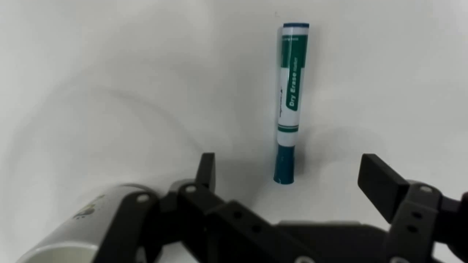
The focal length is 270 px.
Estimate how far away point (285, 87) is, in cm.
19.5
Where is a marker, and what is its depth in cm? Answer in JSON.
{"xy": [292, 91], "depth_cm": 19.5}
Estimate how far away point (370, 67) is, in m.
0.21
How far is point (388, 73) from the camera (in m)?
0.21
